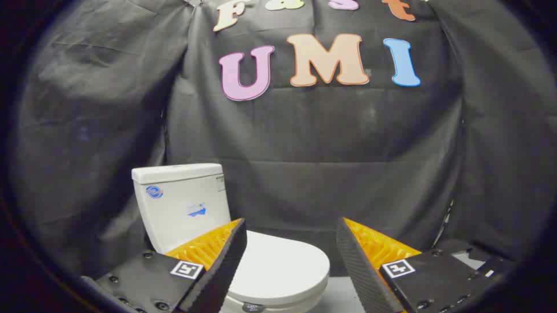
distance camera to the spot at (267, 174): 33.1 inches
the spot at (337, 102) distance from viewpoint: 28.8 inches
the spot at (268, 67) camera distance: 30.4 inches
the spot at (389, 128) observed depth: 27.5 inches
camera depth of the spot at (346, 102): 28.5 inches
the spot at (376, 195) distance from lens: 29.4 inches
